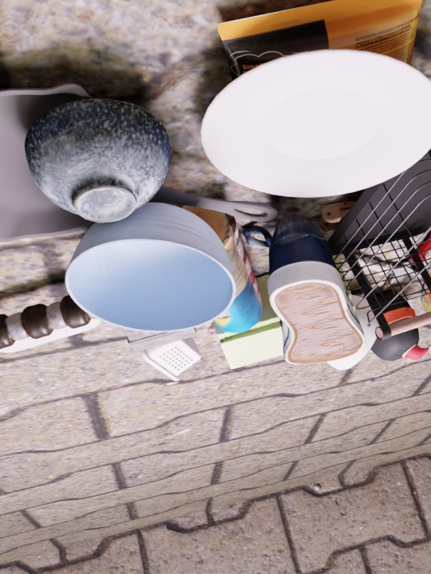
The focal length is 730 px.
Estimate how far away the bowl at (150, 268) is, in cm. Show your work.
Edge pixels: (65, 275), (233, 275)
Physical span ≈ 15.6 cm
Apparent span = 233 − 65 = 168 px
Distance from the camera = focal length × physical span ÷ apparent span = 730 × 15.6 ÷ 168 = 67.8 cm
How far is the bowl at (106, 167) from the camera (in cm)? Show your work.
Edge pixels: (26, 160), (169, 160)
Physical span ≈ 11.4 cm
Apparent span = 169 − 26 = 143 px
Distance from the camera = focal length × physical span ÷ apparent span = 730 × 11.4 ÷ 143 = 58.2 cm
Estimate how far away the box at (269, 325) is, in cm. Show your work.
Edge pixels: (324, 263), (229, 366)
Physical span ≈ 18.6 cm
Apparent span = √((324 − 229)² + (366 − 263)²) = 140 px
Distance from the camera = focal length × physical span ÷ apparent span = 730 × 18.6 ÷ 140 = 97.0 cm
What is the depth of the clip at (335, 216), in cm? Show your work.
Edge pixels: (350, 200), (325, 231)
Physical span ≈ 4.7 cm
Apparent span = √((350 − 325)² + (231 − 200)²) = 40 px
Distance from the camera = focal length × physical span ÷ apparent span = 730 × 4.7 ÷ 40 = 85.8 cm
